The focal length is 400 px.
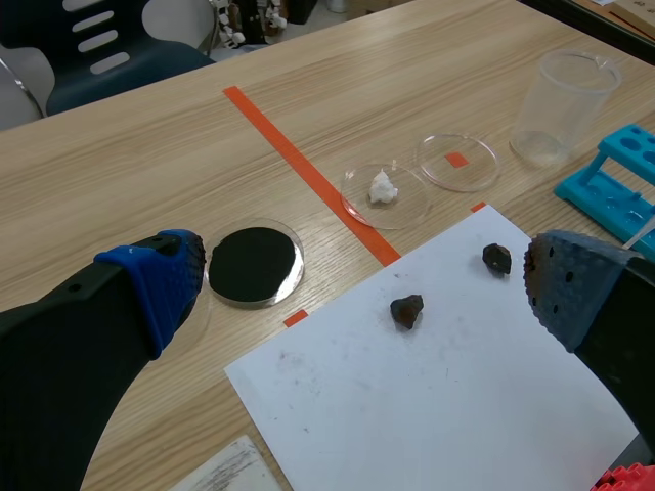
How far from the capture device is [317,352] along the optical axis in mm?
312

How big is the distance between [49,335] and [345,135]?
0.43 m

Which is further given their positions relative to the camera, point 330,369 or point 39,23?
point 39,23

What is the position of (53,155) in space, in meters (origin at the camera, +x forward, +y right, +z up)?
(0.432, -0.301, 0.105)

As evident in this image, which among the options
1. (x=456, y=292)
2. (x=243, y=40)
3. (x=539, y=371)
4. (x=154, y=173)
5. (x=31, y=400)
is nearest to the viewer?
(x=31, y=400)

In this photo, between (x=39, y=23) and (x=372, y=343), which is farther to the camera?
(x=39, y=23)

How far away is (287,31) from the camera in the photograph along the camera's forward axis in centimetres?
202.4

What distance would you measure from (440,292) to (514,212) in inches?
5.24

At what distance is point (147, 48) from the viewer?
1.09 metres

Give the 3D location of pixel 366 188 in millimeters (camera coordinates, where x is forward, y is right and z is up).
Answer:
(417, 37, 66)

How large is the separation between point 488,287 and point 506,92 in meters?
0.32

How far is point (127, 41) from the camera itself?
1059mm

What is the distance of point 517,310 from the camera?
1.113ft

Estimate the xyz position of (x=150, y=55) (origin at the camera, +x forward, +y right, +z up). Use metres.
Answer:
(1.080, -0.488, 0.535)

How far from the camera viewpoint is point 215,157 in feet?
1.44

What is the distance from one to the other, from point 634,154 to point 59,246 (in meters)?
0.52

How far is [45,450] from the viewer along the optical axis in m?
0.06

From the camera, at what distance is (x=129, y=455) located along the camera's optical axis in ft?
0.87

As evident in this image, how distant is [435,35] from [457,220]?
1.241 ft

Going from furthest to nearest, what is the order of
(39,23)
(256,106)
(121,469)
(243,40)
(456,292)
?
(243,40), (39,23), (256,106), (456,292), (121,469)

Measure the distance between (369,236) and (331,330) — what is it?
0.10m

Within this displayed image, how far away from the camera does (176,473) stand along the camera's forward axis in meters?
0.26

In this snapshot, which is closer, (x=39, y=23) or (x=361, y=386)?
(x=361, y=386)
